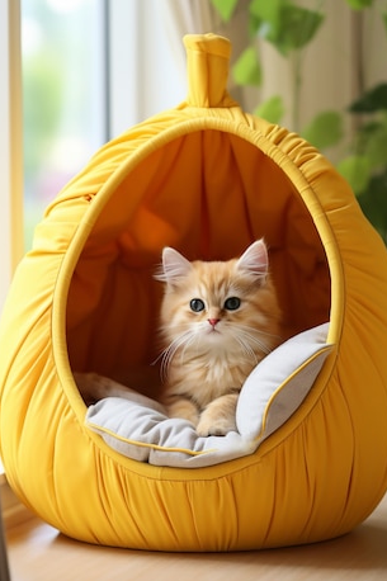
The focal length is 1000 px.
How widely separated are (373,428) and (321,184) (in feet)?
1.86

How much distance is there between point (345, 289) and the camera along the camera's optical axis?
2193mm

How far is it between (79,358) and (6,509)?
42 cm

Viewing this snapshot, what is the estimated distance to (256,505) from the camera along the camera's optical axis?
2102 mm

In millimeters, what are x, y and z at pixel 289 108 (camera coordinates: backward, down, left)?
(-4097, -749, -397)

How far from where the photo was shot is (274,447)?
6.86ft

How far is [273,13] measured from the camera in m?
3.34

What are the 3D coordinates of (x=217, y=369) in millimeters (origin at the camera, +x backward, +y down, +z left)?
(-2381, 188, -57)

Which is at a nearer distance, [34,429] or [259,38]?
[34,429]

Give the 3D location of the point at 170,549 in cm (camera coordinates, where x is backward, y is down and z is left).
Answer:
(-220, 57, 5)

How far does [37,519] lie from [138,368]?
18.2 inches

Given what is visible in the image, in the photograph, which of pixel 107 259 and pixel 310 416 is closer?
pixel 310 416

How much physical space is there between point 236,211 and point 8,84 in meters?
0.70

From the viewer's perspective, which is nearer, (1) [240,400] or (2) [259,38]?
(1) [240,400]

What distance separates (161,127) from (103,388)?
0.65 m

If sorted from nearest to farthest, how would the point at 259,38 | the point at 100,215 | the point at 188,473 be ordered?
the point at 188,473, the point at 100,215, the point at 259,38

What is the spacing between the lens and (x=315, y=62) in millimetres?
4240

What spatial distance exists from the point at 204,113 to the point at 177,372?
0.64 m

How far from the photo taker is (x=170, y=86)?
363cm

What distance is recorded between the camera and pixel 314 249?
106 inches

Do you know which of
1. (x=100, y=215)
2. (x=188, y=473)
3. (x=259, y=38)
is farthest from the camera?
(x=259, y=38)

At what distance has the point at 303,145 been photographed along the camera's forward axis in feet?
7.81

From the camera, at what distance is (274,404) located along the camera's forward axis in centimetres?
207
